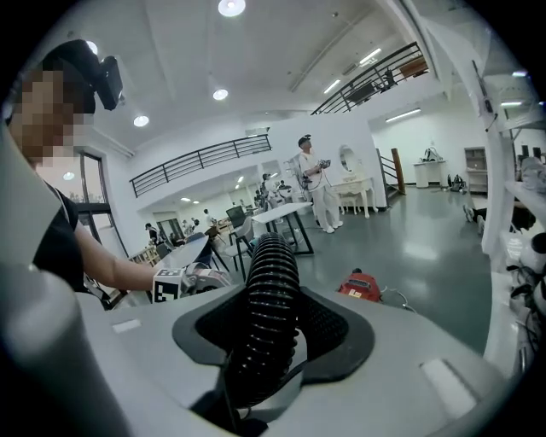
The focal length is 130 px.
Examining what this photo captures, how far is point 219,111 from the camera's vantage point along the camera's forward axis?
173.24 inches

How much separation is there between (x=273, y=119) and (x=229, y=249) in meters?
7.03

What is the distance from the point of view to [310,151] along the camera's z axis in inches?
78.24

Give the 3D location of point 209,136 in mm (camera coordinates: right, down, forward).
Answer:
(-2690, -3672, 4554)

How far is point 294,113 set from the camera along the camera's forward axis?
5.96m

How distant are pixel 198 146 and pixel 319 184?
16.970 feet

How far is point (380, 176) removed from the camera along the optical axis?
2.13 metres

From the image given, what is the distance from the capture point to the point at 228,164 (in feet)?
15.39

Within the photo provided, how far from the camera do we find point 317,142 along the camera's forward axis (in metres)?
3.04

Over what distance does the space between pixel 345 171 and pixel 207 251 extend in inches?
132.68

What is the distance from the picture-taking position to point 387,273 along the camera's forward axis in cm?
98.4

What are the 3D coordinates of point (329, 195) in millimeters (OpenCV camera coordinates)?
(1039, -489, 2224)

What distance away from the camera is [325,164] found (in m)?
1.92

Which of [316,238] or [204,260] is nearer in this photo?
[204,260]

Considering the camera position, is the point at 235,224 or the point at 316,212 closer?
the point at 316,212

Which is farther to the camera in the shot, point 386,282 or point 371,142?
point 371,142

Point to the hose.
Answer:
(270, 290)

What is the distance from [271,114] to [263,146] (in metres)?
2.24
